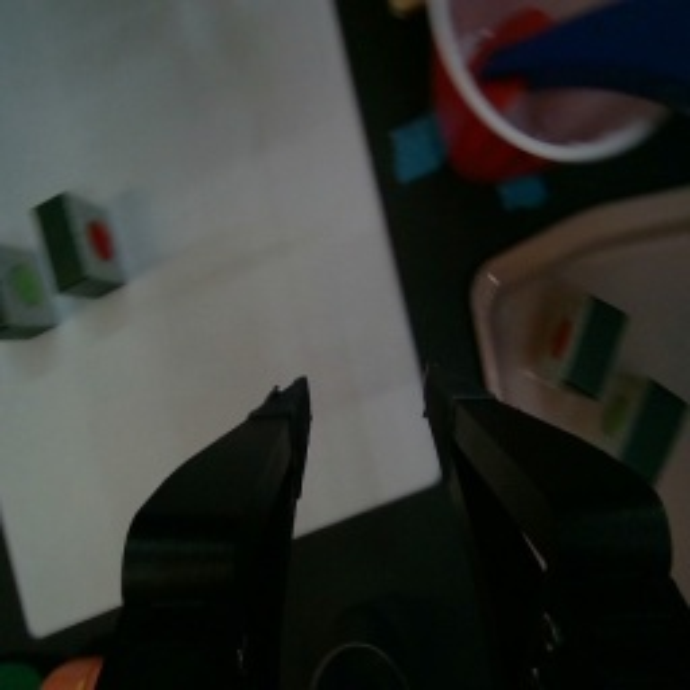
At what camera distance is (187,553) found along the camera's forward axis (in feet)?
0.230

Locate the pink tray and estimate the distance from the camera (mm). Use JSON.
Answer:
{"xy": [537, 297], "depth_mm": 243}

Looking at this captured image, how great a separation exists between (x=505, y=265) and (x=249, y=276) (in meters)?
0.147

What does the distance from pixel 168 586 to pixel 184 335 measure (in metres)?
0.199

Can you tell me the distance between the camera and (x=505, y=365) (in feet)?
0.806

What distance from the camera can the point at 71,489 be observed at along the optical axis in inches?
10.18

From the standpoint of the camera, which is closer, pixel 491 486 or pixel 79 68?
pixel 491 486

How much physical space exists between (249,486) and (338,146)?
7.75 inches

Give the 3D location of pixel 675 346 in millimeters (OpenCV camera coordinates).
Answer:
(189, 0, 240)

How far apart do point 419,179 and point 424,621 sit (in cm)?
19.7

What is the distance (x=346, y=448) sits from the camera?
0.251 m

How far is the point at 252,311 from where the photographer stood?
0.823ft

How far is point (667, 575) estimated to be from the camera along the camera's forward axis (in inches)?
2.81

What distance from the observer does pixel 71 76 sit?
0.828 feet

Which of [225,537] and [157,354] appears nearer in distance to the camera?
[225,537]

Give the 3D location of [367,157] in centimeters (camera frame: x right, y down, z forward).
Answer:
(1.2, -8.2, 24.6)

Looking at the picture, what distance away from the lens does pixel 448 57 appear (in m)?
0.141

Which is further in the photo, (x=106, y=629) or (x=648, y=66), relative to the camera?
(x=106, y=629)
